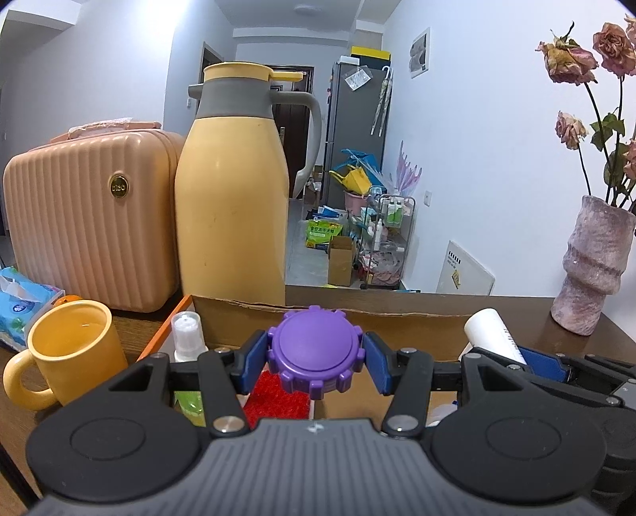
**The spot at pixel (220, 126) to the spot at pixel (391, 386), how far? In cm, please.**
Looks like 28.6 cm.

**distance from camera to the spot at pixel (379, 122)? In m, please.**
Close to 2.571 m.

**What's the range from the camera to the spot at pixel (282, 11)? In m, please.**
Maybe 2.716 m.

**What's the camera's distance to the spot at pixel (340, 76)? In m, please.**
About 2.394 m.

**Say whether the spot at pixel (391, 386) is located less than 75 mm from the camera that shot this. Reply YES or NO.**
NO

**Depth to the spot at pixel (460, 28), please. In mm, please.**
Roughly 1070 mm from the viewpoint.

